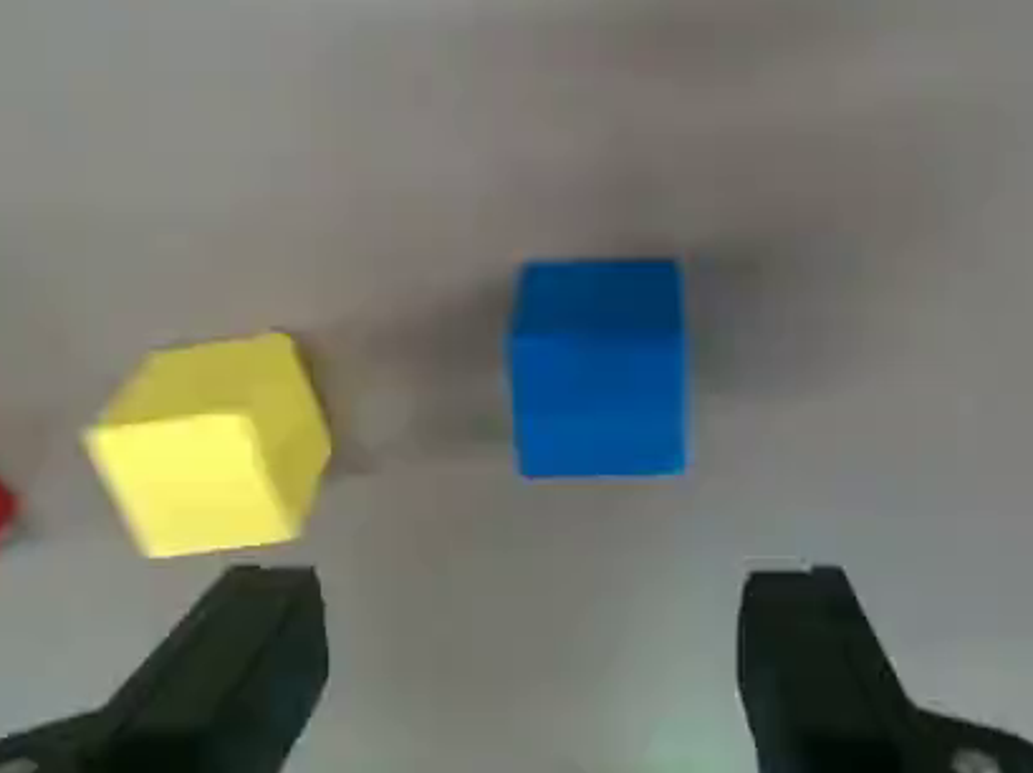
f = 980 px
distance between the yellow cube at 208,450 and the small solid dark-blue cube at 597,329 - 12 cm
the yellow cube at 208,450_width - 7 cm
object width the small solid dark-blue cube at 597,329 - 5 cm
